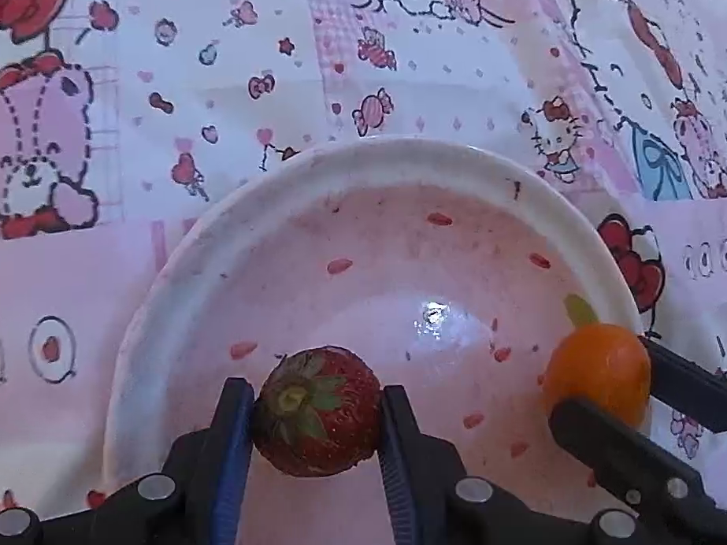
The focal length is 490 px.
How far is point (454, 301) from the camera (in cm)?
17.2
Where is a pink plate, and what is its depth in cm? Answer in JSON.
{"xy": [429, 257], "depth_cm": 16.9}
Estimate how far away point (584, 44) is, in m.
0.200
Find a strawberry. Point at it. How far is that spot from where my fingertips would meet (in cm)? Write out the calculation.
Where the fingertips would meet: at (311, 401), depth ≈ 13.1 cm
Strawberry: at (316, 417), depth ≈ 10.3 cm
Ahead = object depth - fingertip depth = 10.3 - 13.1 = -2.8 cm
Right of the fingertips ≈ 0.1 cm
Down from the fingertips ≈ -0.3 cm
Distance = sqrt(ahead^2 + right^2 + down^2) = sqrt((-2.8)^2 + 0.1^2 + (-0.3)^2) = 2.8 cm
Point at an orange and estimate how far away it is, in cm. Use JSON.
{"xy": [600, 365], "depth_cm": 13.2}
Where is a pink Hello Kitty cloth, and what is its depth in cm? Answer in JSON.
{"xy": [14, 20], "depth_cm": 13.2}
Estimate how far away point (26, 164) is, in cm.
12.4
